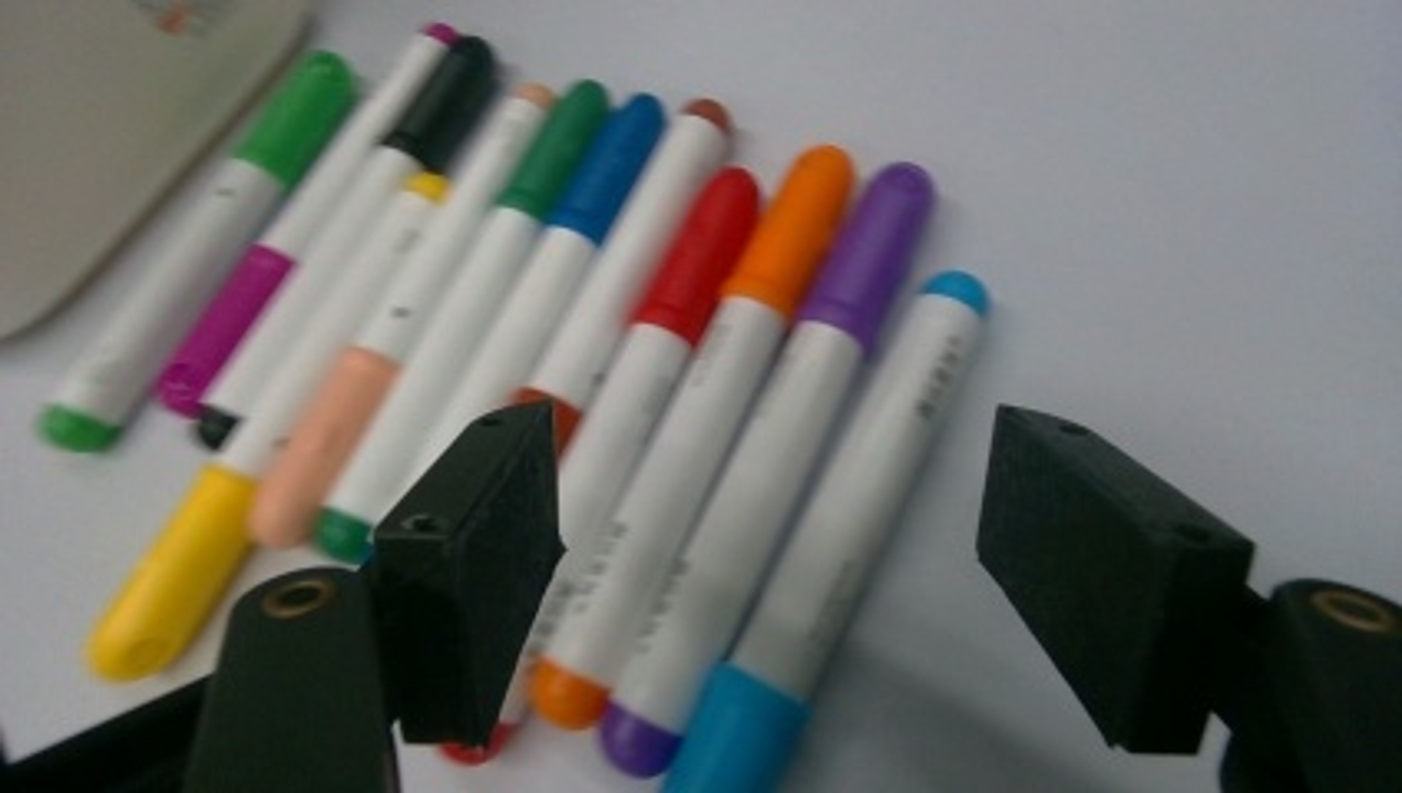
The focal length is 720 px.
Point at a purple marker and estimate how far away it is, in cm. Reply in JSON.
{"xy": [699, 609], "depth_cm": 12.9}
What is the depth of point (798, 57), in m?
0.200
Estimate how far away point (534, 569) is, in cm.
8.9
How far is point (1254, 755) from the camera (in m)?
0.061
